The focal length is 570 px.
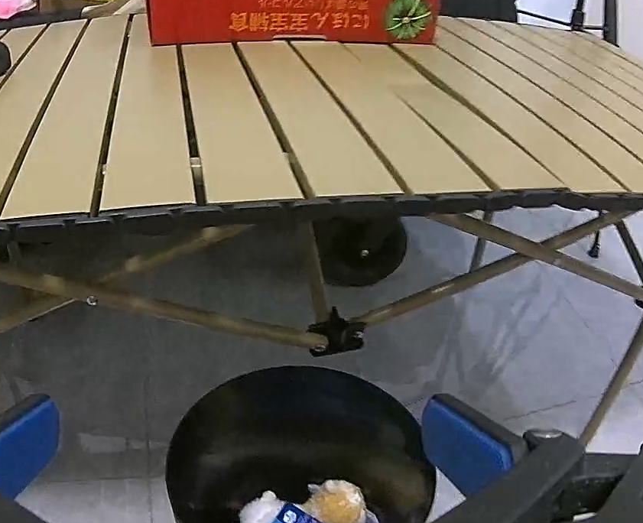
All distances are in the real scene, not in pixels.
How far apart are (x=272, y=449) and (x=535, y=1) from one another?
1448mm

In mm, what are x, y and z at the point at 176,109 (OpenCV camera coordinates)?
(-109, -117, 419)

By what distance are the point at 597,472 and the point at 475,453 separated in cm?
3.1

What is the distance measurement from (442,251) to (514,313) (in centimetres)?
21.7

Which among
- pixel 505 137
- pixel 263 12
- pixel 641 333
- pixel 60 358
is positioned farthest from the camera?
pixel 60 358

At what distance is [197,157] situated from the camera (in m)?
0.358

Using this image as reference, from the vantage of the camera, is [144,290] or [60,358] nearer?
[60,358]

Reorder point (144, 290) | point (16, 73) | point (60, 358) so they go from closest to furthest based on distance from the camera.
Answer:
point (16, 73) < point (60, 358) < point (144, 290)

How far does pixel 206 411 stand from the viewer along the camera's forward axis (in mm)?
482

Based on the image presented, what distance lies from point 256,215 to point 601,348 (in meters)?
0.888

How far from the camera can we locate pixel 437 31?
705 mm

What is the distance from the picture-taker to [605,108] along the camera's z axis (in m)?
0.529

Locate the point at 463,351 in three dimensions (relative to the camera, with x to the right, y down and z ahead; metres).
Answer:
(0.245, 0.151, 0.947)

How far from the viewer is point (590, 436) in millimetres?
732

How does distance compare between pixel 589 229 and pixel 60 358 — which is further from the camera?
pixel 60 358

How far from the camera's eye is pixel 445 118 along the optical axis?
446mm

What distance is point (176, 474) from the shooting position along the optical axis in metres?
0.435

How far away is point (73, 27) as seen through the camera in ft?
2.177

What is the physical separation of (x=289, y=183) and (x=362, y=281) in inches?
28.60

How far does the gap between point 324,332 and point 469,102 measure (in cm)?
24.0

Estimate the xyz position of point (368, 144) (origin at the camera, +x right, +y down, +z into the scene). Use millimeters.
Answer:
(33, -81, 389)

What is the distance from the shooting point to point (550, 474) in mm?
82

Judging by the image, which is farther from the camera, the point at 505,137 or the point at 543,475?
the point at 505,137
